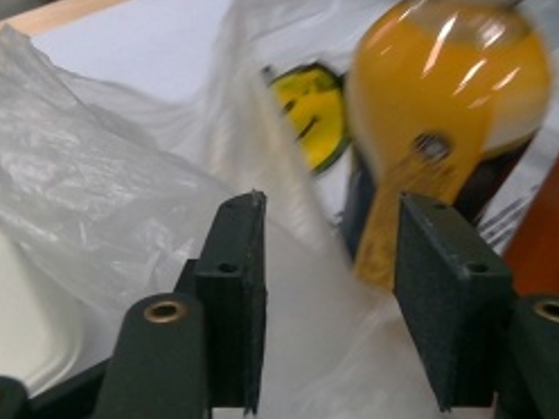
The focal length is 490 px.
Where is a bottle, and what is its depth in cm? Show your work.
Location: (449, 73)
Edges: (348, 112), (544, 112)
Apparent span = 544 − 348 = 196 px
Real span ≈ 5.8 cm
Distance = focal length × real span / apparent span = 490 × 5.8 / 196 = 14.5 cm
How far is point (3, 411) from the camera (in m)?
0.055
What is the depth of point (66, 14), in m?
0.468
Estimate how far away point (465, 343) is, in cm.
7.7
